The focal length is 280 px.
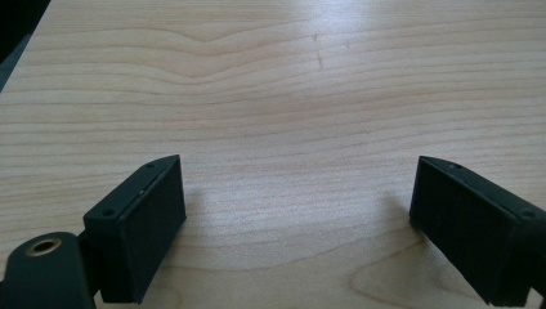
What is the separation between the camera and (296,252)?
9.7cm

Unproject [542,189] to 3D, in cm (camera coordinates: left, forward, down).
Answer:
(-10.4, 10.7, 1.4)

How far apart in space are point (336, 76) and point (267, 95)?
0.117 feet

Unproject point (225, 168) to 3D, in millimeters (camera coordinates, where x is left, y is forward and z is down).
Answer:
(19, 113, 5)

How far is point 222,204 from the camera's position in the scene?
0.106m

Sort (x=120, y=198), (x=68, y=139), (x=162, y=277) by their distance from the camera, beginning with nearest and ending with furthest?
(x=120, y=198)
(x=162, y=277)
(x=68, y=139)

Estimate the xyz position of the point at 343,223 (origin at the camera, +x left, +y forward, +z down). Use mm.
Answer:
(-26, 102, 25)

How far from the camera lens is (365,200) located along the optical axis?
4.17 inches

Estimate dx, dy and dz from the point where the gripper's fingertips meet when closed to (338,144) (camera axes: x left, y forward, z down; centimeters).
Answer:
(-1.8, 0.4, -1.2)

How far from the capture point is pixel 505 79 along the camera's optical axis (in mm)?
134

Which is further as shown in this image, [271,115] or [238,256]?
[271,115]

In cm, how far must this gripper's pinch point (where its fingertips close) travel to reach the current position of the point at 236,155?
2.6

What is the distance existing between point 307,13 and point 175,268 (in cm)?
14.4

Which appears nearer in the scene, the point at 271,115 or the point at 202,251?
the point at 202,251

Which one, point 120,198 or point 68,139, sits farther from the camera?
point 68,139

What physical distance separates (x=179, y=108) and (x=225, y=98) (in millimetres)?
21

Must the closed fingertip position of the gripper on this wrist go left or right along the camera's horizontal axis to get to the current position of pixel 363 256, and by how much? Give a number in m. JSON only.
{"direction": "right", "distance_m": 0.022}

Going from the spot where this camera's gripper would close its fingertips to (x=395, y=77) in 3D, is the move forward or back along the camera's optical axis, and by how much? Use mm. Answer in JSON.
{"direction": "forward", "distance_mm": 21}

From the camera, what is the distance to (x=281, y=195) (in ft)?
0.352

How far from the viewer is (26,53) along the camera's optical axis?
143mm

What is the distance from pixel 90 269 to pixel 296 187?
0.070 meters

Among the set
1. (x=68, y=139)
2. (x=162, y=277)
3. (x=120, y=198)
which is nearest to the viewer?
(x=120, y=198)

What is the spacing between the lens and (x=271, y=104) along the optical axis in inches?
5.01

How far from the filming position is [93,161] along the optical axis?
11.4 centimetres

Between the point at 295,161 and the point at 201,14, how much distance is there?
0.105m

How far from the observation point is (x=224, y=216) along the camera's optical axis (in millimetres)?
103

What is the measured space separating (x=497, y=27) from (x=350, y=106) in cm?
10.2
